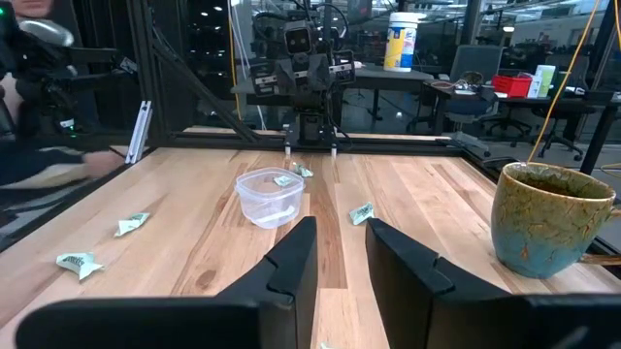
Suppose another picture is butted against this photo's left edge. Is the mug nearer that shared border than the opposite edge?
No

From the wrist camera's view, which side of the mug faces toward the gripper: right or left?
Left

